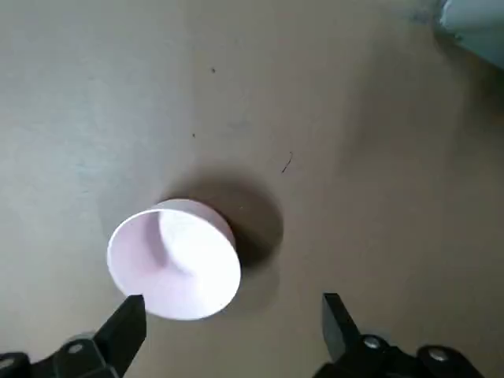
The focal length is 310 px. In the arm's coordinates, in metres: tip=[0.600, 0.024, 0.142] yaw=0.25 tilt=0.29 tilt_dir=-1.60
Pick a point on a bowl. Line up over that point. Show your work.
Bowl: at (176, 261)
Where the gripper would land: (256, 191)
Error right in the picture ≈ -0.086 m
Error up in the picture ≈ -0.082 m
Picture right, in the arm's axes = (cos(yaw), sin(yaw)) = (cos(0.25), sin(0.25)) = (0.969, 0.247)
Picture up, in the arm's axes = (-sin(yaw), cos(yaw)) = (-0.247, 0.969)
Move = error right × picture right + error up × picture up = -0.086 × (0.969, 0.247) + (-0.082) × (-0.247, 0.969) = (-0.063, -0.101) m
New position = tip + move = (0.600, 0.024) + (-0.063, -0.101) = (0.537, -0.077) m
Distance to move = √((-0.063)² + (-0.101)²) = 0.119 m
Lined up to begin with (within 0.02 m)? 0.119 ≥ 0.02, so no
